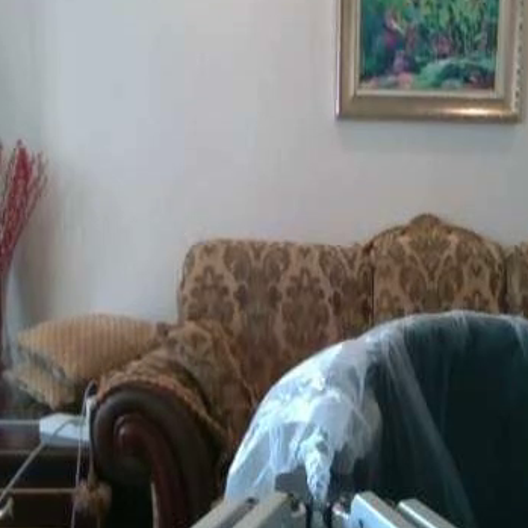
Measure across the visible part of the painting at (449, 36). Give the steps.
Real size ≈ 80.0 cm
Edge pixels: (340, 35), (523, 38)
Size in pixels = √((523 − 340)² + (38 − 35)²) = 183 px
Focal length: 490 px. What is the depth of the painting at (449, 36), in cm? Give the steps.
Distance = focal length × real size ÷ size in pixels = 490 × 80.0 ÷ 183 = 214.2 cm
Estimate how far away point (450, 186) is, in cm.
219.5
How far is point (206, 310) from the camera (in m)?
1.87
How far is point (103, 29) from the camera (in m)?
2.15
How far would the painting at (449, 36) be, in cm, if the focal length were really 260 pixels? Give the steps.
Distance = focal length × real size ÷ size in pixels = 260 × 80.0 ÷ 183 = 113.7 cm
